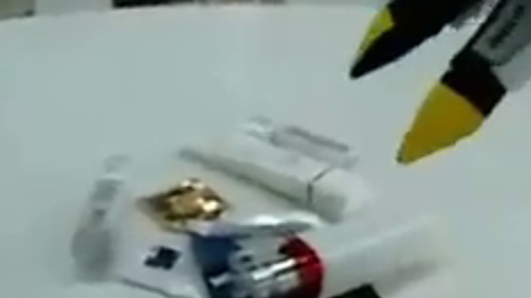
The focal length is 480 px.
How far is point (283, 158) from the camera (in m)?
0.44
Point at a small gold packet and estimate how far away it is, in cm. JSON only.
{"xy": [183, 205], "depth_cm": 40.5}
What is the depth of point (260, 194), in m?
0.43
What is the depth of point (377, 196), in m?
0.43
